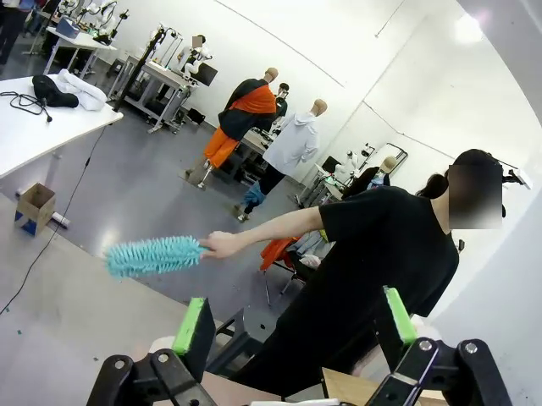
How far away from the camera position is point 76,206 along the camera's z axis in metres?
2.02

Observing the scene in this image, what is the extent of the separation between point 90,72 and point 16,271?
4.04 meters

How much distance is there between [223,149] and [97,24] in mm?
3166

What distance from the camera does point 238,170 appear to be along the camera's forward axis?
453.4cm

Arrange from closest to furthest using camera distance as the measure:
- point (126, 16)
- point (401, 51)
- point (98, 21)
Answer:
point (98, 21)
point (126, 16)
point (401, 51)

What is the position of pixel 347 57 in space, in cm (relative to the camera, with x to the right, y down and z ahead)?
(145.8, -292.0, 536.3)

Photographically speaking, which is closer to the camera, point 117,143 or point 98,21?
point 117,143

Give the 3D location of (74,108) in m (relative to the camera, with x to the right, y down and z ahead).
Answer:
(-1.010, -0.507, 1.281)

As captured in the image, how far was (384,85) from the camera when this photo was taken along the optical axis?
5.51 m

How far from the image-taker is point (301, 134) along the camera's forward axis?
10.493ft

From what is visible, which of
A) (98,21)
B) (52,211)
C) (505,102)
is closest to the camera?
(52,211)

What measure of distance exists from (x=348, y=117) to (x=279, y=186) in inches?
79.69

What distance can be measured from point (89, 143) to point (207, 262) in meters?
1.88

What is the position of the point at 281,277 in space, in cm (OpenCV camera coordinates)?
(8.7, 67.7, 294.7)

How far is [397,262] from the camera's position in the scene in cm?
79.2

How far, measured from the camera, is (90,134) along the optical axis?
2.99m

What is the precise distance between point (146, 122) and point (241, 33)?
8.268 feet

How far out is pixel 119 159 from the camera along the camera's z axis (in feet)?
9.77

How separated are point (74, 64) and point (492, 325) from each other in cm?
613.2

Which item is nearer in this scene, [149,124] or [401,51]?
[149,124]

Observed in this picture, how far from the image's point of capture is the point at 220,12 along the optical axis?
16.037 feet

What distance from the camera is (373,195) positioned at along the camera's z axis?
2.726 ft

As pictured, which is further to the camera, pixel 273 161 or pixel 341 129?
pixel 341 129
